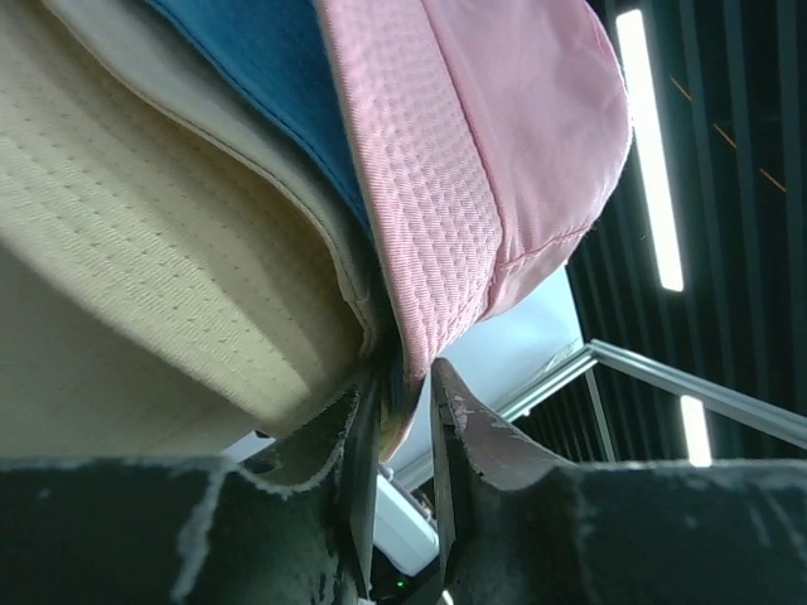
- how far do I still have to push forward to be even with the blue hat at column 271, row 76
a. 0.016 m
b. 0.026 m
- b.
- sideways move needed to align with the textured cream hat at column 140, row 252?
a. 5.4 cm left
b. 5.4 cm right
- a.
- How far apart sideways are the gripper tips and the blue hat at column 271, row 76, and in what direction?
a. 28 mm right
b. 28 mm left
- b.
